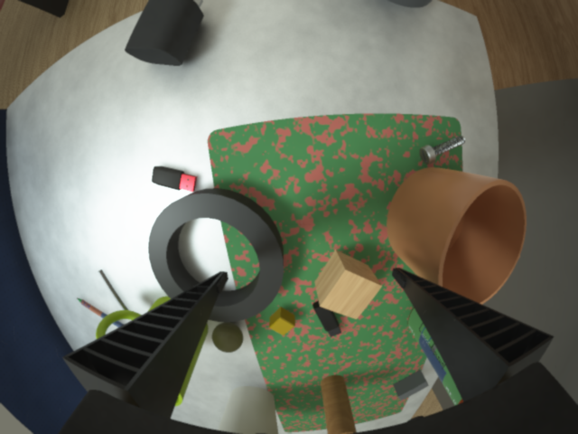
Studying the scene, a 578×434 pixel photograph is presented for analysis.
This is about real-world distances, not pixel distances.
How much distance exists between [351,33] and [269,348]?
1.009 ft

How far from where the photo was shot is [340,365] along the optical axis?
0.752 ft

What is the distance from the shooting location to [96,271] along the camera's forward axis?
0.193m

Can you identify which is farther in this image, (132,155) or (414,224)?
(132,155)

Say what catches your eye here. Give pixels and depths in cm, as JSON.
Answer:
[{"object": "cube", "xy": [282, 321], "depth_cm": 18.6}, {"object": "bolt", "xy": [431, 154], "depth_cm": 15.1}, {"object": "block", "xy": [346, 286], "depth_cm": 15.7}, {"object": "ball", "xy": [228, 337], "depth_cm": 18.2}, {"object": "USB stick", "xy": [327, 319], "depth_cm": 19.5}, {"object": "mug", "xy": [473, 241], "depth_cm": 16.1}]

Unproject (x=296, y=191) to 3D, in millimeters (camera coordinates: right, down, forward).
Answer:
(6, -20, 173)

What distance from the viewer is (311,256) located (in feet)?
0.617

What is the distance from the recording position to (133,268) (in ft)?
0.627

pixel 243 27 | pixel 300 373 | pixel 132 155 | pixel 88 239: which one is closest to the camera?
pixel 243 27

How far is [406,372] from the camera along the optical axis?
0.243m

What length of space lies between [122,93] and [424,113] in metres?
0.264

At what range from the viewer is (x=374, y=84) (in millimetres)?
151

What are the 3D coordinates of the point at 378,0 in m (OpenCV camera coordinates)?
(0.079, -0.191, 0.126)

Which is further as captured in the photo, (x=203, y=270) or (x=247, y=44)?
(x=203, y=270)

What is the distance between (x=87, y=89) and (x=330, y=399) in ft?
1.389

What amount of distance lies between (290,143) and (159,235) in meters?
0.122

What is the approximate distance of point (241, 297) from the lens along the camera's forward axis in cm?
17.9

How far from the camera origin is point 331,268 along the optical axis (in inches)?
6.92
